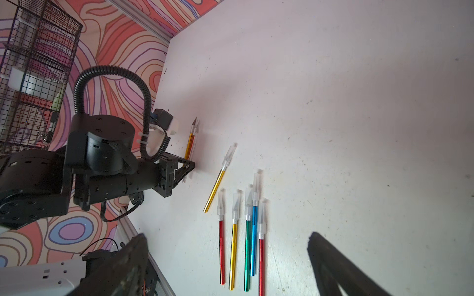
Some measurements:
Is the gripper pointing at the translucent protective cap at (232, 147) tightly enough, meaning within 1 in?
no
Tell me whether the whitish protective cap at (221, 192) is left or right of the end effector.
For the whitish protective cap at (221, 192), it's left.
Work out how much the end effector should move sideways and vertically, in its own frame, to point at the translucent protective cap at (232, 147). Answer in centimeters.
It's 1 cm to the right and 6 cm down.
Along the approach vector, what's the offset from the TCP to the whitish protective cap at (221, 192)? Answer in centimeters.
Estimated 20 cm.
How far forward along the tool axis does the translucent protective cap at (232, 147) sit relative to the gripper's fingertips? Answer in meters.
Something like 0.24 m.
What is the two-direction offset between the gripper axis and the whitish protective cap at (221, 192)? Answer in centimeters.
The in-plane displacement from the gripper axis to the whitish protective cap at (221, 192) amounts to 2 cm to the left and 14 cm down.
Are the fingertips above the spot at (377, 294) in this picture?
Yes.
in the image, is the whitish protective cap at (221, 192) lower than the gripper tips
No.
